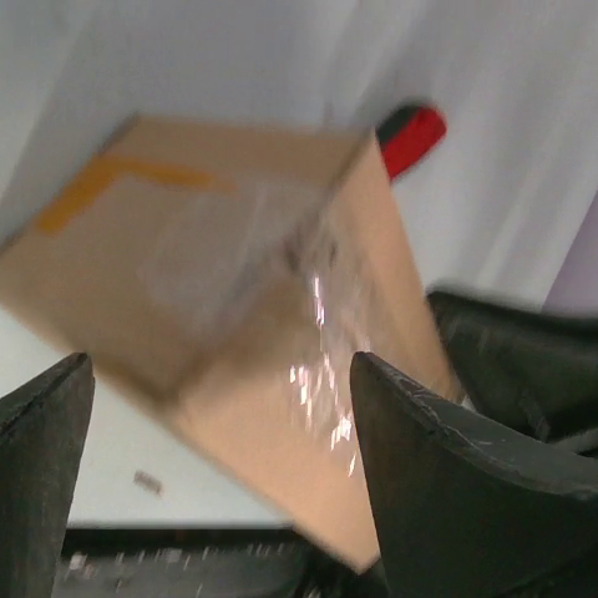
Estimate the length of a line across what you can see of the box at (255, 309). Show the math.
Real size ≈ 9.2 cm
Endpoints: (167, 427), (377, 148)
Apparent size = √((377 - 167)² + (427 - 148)²) = 349 px
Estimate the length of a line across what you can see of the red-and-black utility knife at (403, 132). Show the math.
Real size ≈ 3.4 cm
Endpoints: (390, 116), (423, 155)
Apparent size = √((423 - 390)² + (155 - 116)²) = 51 px
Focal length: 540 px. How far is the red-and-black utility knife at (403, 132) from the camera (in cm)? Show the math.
Depth = focal length · real size / apparent size = 540 · 3.4 / 51 = 36.0 cm
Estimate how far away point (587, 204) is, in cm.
71.3
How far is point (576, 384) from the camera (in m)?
0.217
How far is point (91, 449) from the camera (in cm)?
26.9
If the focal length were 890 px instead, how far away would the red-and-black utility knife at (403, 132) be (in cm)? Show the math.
Depth = focal length · real size / apparent size = 890 · 3.4 / 51 = 59.3 cm
